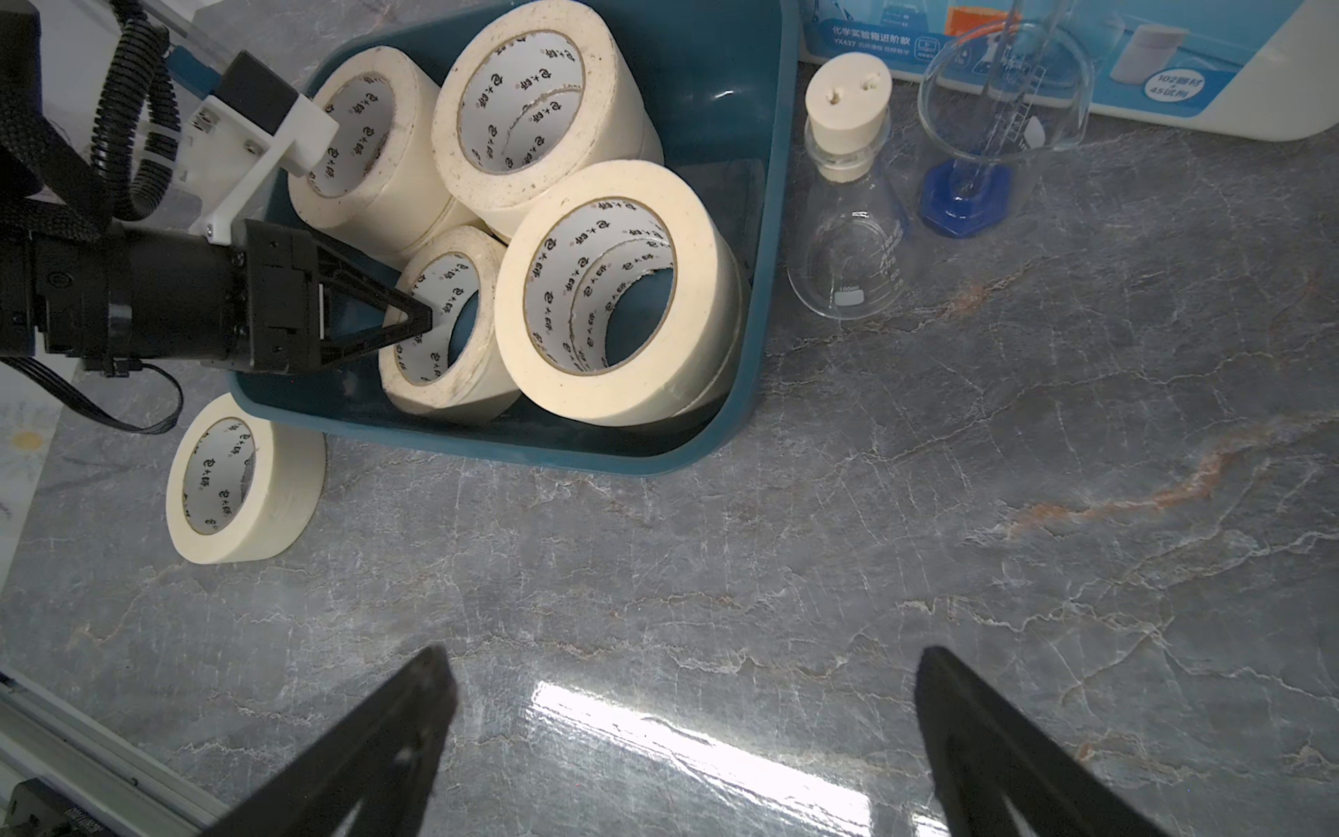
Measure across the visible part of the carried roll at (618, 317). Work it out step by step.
Actual size ≈ 11.5 cm
Endpoints: (603, 425), (641, 161)
Apparent size = √((641 − 603)² + (425 − 161)²) = 267 px
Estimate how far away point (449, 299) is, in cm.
33.2
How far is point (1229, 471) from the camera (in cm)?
19.1
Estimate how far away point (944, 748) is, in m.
0.091
